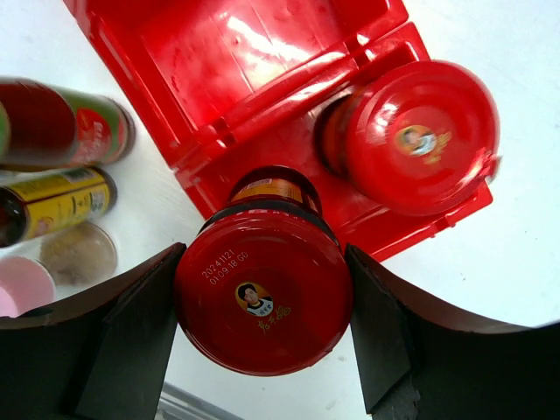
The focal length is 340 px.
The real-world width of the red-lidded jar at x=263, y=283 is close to 6.1 centimeters.
